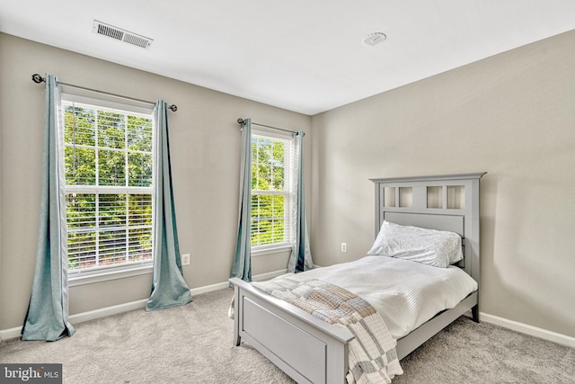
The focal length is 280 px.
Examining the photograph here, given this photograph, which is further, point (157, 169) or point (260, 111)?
point (260, 111)

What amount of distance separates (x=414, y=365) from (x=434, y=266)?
0.90 meters

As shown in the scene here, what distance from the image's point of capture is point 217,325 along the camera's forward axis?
258cm

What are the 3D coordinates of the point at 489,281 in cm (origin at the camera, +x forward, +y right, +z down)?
(266, 189, 84)

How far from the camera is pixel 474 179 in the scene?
8.70ft

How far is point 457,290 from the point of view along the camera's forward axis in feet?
7.65

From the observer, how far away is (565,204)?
7.44ft

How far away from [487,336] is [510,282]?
0.54 meters

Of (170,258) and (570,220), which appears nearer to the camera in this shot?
(570,220)

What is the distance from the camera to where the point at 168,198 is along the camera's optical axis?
9.70ft

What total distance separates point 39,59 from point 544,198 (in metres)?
4.41

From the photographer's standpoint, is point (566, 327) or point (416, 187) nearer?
point (566, 327)

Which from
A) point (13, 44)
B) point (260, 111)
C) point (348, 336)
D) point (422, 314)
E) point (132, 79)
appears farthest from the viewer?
point (260, 111)

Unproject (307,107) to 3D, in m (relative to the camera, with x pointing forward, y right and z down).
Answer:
(4.16, 0.30, -1.24)

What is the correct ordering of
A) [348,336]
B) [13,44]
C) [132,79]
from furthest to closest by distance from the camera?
[132,79] > [13,44] > [348,336]

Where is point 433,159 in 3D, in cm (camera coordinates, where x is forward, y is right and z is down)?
(307, 158, -35)

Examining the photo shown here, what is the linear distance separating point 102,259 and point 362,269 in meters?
2.46

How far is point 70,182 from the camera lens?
2559mm

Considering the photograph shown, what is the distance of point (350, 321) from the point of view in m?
1.57

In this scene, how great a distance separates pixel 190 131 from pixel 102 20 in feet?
4.30

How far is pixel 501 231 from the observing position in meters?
2.58

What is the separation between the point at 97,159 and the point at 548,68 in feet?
13.3

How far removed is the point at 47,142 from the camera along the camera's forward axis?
92.7 inches
